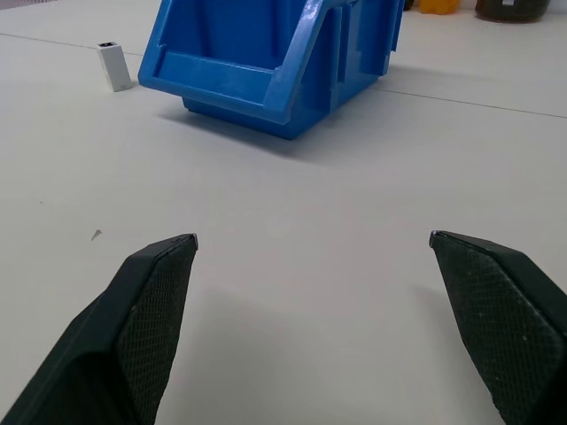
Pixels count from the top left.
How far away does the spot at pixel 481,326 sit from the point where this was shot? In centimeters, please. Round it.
8 centimeters.

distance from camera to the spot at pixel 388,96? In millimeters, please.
278 millimeters.

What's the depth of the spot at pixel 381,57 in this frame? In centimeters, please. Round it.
28 centimeters.

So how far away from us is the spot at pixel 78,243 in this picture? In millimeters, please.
155 millimeters.

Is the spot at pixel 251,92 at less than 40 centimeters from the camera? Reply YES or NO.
YES.

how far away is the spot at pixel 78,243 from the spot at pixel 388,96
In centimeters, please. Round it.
24 centimeters.

